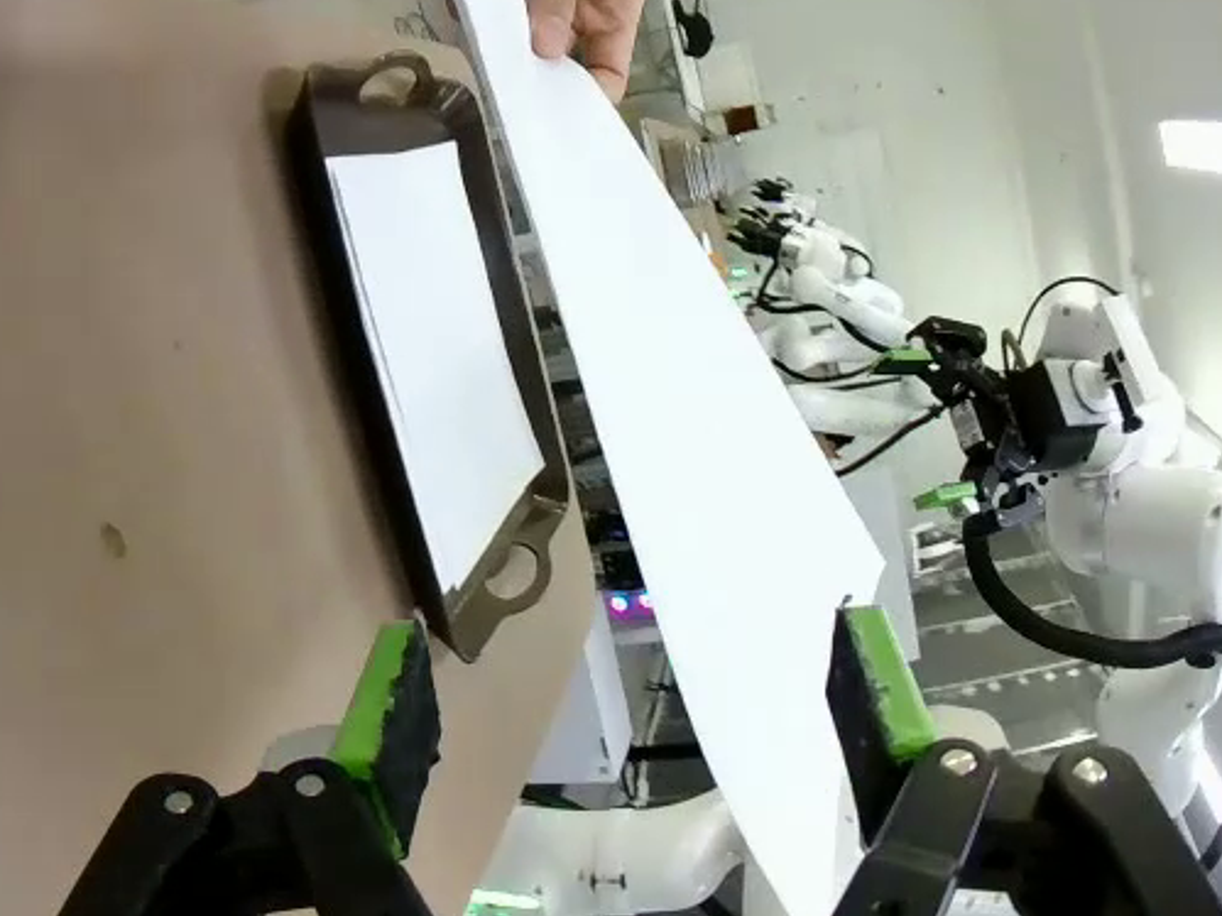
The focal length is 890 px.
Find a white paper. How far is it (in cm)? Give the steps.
Location: (429, 317)
Edges: (387, 155), (493, 535)
Size in the image = √((493 − 387)² + (535 − 155)²) = 395 px
Real size ≈ 29.4 cm
Distance from the camera = focal length × real size / size in the image = 890 × 29.4 / 395 = 66.2 cm
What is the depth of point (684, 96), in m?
3.377
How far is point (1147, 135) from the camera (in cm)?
285.3
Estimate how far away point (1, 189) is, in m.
0.281
